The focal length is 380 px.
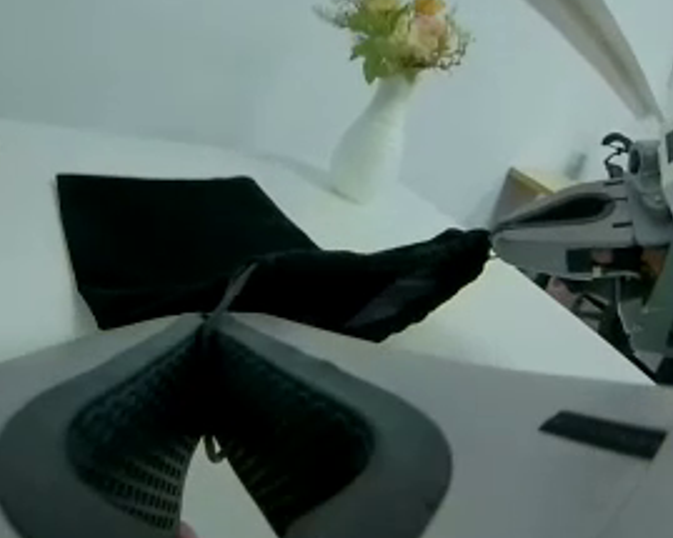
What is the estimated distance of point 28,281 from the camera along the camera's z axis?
8.28 inches

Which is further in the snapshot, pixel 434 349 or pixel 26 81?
pixel 26 81

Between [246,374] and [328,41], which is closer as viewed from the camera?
[246,374]

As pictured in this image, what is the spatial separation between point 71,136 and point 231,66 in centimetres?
37.8

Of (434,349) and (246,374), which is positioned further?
(434,349)

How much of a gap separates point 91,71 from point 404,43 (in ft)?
1.68

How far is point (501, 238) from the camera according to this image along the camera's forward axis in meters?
0.29

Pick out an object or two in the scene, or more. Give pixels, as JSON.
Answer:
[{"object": "drawstring", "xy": [233, 289]}]

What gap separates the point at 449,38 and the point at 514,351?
37.1 centimetres

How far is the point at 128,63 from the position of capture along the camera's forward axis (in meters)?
0.51

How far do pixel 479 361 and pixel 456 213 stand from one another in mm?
1300

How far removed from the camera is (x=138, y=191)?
0.35 meters

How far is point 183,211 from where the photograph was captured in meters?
0.36

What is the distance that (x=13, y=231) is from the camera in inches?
9.06

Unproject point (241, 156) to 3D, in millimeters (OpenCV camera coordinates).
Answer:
(-141, -169, 554)

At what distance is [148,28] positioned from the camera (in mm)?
494

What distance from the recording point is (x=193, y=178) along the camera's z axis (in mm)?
416

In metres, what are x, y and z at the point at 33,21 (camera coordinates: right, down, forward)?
(-0.458, -0.366, 0.367)
